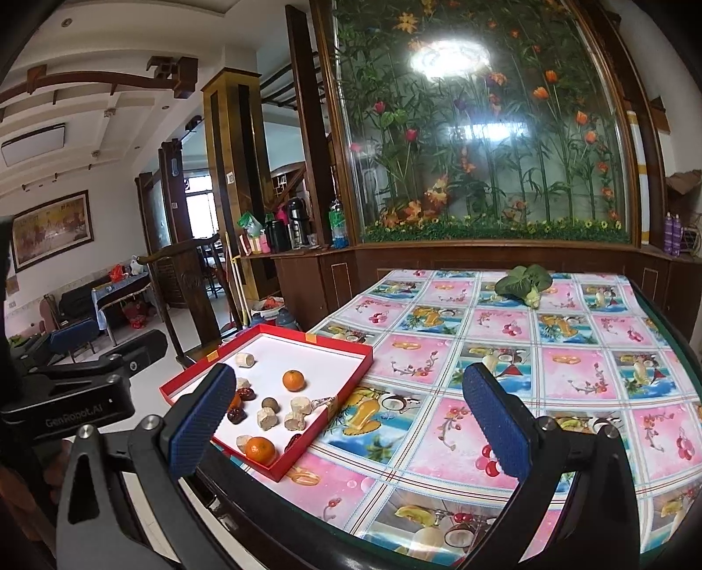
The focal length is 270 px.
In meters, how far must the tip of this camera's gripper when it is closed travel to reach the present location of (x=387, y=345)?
0.371

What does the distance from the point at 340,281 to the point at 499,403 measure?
1.715 meters

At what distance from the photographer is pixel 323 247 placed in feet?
5.963

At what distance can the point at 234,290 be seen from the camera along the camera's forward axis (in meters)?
2.335

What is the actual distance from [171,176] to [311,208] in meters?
2.682

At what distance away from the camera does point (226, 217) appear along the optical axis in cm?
219.8

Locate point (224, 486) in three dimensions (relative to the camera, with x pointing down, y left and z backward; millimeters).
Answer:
(220, 137, -217)

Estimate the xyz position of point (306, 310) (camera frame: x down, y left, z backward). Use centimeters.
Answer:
(15.1, 30.3, -193.5)

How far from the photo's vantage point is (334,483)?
22.4 cm

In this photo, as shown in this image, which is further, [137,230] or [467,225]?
[137,230]

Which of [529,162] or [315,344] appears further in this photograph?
[529,162]

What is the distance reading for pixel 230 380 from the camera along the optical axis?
10.2 cm

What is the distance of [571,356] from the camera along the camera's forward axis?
0.318 metres

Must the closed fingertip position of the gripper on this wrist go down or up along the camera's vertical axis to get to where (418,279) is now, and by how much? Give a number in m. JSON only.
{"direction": "up", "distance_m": 0.064}

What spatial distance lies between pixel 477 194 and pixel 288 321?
1.487m

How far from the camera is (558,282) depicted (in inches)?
21.68

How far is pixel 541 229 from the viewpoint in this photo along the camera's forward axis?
115.8cm

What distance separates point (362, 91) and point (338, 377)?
1.721 meters

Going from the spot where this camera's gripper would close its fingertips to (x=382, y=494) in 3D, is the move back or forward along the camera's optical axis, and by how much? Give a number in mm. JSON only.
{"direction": "forward", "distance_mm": 74}

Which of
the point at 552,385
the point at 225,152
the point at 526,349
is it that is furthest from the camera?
the point at 225,152

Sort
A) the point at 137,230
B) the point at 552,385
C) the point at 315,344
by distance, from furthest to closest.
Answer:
the point at 137,230 > the point at 315,344 > the point at 552,385

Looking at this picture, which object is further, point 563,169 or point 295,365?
point 563,169

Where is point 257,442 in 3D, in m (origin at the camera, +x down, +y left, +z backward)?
(0.168, 0.099, -0.250)

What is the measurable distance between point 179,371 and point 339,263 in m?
1.601

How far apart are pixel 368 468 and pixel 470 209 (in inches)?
57.66

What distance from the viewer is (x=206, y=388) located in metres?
0.087

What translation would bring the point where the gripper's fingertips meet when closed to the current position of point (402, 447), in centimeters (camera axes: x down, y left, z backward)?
(14.0, -6.0, -13.0)
